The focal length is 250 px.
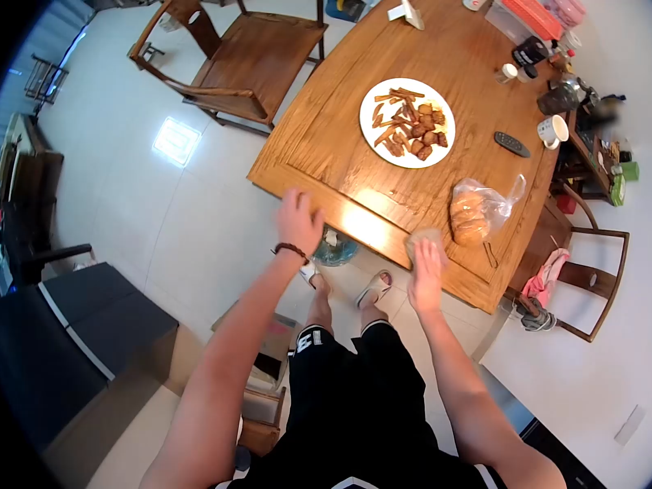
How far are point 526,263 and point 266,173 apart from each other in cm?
125.8

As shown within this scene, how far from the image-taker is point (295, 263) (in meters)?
0.461

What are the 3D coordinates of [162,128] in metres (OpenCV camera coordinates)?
(-2.989, -2.018, 3.422)

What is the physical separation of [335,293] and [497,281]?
3.198 ft

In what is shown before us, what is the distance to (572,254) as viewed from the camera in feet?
2.750

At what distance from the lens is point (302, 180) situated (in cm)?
56.9

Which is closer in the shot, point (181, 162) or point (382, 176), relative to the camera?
point (382, 176)

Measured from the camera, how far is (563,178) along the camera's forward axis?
3.191ft

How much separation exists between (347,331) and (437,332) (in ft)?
3.784

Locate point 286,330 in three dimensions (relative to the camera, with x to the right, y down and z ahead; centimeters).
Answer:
(-20.9, 43.9, 122.9)

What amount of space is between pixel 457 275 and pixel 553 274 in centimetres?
88.9

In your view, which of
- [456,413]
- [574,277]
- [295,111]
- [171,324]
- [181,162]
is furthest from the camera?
[181,162]

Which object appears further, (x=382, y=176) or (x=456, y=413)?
(x=382, y=176)

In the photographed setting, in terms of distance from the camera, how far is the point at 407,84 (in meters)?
0.523

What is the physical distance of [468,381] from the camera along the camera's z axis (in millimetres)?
331

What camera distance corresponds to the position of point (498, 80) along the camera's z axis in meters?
0.514

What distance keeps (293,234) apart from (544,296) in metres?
1.244

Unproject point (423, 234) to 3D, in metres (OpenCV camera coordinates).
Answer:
(0.233, -0.023, 0.568)

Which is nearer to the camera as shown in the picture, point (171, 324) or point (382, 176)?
point (382, 176)

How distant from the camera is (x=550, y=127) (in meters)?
0.469

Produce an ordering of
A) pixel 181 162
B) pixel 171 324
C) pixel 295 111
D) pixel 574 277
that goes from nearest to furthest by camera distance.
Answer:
pixel 295 111 < pixel 574 277 < pixel 171 324 < pixel 181 162

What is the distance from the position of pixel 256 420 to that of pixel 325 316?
96.3 cm

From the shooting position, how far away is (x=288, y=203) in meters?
0.532
